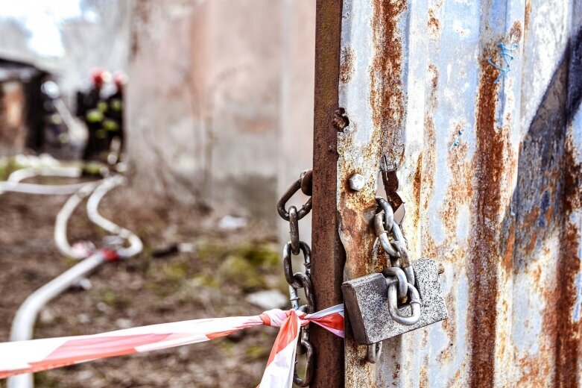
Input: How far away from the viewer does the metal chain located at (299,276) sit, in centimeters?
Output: 76.7
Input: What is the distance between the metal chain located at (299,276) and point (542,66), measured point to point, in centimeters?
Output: 31.8
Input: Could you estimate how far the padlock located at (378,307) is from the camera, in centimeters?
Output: 74.2
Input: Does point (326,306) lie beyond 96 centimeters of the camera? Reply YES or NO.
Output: NO
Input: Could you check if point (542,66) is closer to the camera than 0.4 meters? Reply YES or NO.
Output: NO
